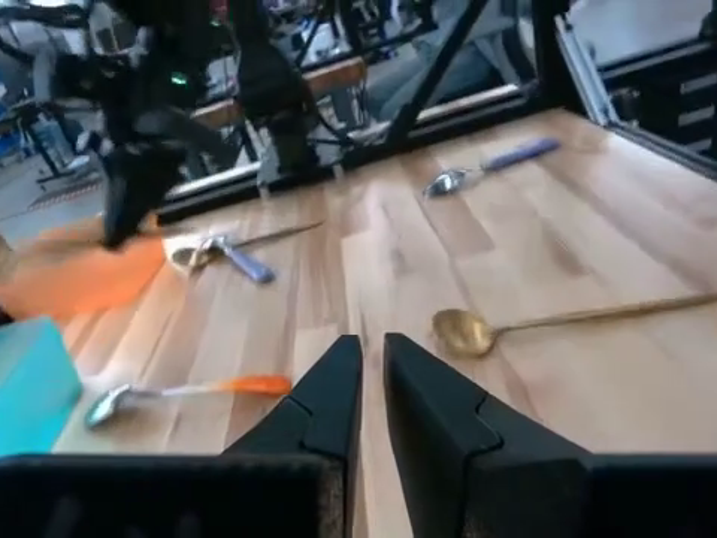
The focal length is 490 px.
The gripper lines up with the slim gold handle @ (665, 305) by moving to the right.
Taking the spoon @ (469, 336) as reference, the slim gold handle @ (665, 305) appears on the right side in the photo.
